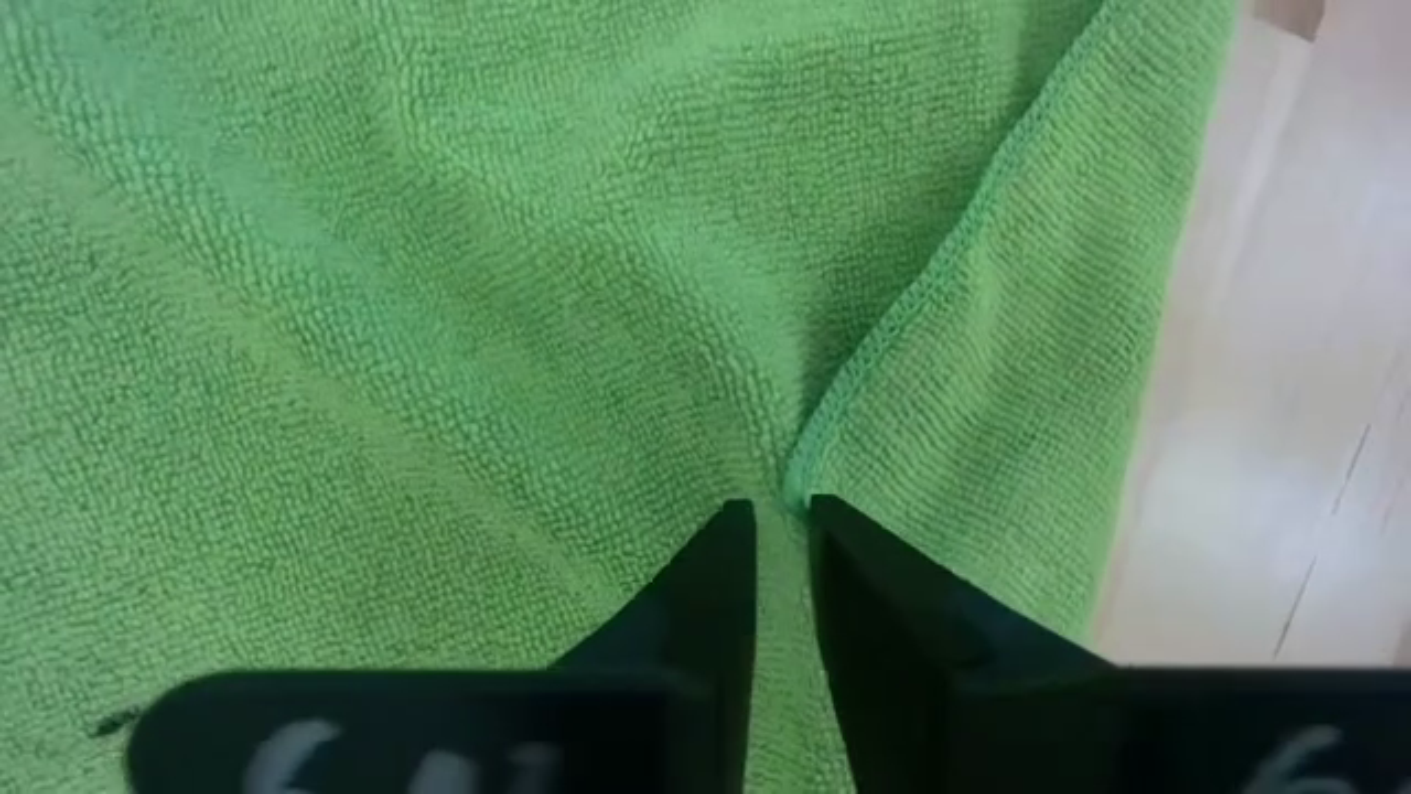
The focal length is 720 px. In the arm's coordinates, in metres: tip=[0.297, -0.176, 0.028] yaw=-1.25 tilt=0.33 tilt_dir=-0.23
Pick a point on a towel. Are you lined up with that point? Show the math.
Towel: at (777, 490)
Going straight down, the gripper lands at: (744, 499)
Gap right in the picture ≈ 0.006 m
Gap up in the picture ≈ 0.001 m
Picture right, in the arm's axes = (cos(yaw), sin(yaw)) = (cos(-1.25), sin(-1.25)) = (0.315, -0.949)
Picture up, in the arm's axes = (-sin(yaw), cos(yaw)) = (0.949, 0.315)
Move = gap right × picture right + gap up × picture up = 0.006 × (0.315, -0.949) + 0.001 × (0.949, 0.315) = (0.003, -0.005) m
Goal = tip + move = (0.297, -0.176) + (0.003, -0.005) = (0.300, -0.181) m
Length of the move = √(0.003² + (-0.005)²) = 0.006 m
Lined up (within 0.02 m)? 0.006 < 0.02, so yes
